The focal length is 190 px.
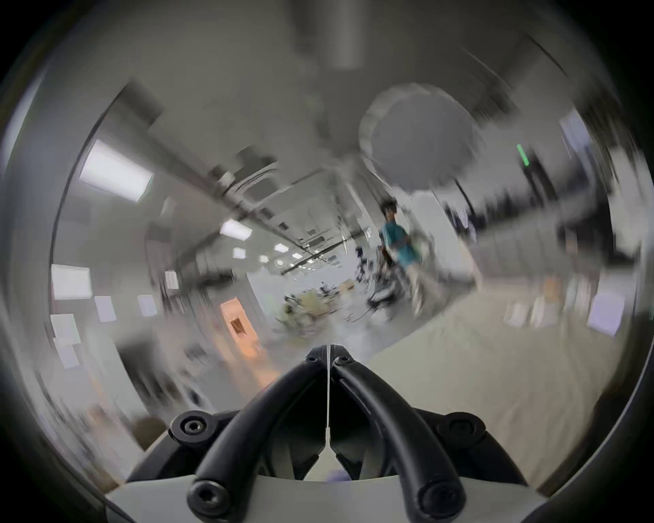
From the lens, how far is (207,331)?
6.453 m

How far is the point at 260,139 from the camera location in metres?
4.290

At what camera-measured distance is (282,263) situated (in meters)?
8.341

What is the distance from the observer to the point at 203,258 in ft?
22.823

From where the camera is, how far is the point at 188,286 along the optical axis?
658.7 cm

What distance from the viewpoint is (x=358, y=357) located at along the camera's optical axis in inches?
97.04

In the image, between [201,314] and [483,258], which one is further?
[201,314]

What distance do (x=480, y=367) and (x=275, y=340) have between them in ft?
23.998

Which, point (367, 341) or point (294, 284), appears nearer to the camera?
point (367, 341)

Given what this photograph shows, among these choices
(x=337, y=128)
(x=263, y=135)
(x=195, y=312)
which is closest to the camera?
(x=263, y=135)

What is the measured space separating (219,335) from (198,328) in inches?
36.25

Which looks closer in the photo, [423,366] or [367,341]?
[423,366]

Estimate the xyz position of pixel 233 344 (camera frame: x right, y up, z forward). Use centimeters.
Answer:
(-379.7, -332.4, 679.6)

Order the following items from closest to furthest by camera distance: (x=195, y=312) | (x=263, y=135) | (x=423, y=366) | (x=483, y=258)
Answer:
1. (x=423, y=366)
2. (x=483, y=258)
3. (x=263, y=135)
4. (x=195, y=312)

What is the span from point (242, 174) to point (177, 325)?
6.219 metres

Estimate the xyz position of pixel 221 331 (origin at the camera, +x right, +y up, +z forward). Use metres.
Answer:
(-4.314, -2.811, 6.827)

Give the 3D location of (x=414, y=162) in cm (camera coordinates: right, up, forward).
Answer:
(61.3, 70.7, 117.0)

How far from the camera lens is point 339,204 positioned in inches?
324.83

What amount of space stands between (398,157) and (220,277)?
7.801 metres

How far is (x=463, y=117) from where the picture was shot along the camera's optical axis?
0.789 metres

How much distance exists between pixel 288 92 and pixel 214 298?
7711 millimetres

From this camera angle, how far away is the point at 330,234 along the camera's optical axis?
27.251 ft

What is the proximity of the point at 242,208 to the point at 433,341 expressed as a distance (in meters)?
4.952
